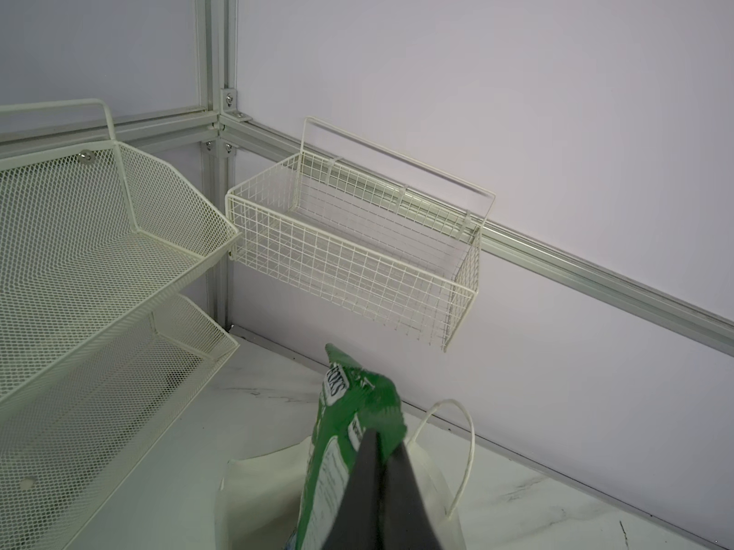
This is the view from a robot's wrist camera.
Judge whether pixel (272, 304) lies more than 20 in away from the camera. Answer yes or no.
Yes
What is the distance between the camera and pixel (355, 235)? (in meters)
Approximately 0.497 m.
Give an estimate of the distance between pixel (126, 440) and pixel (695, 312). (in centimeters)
Estimated: 71.1 cm.
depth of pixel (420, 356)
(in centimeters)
58.4 cm, roughly.
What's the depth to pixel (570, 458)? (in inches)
The depth is 23.2 in.
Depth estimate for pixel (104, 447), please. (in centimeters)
Looks like 36.1 cm.
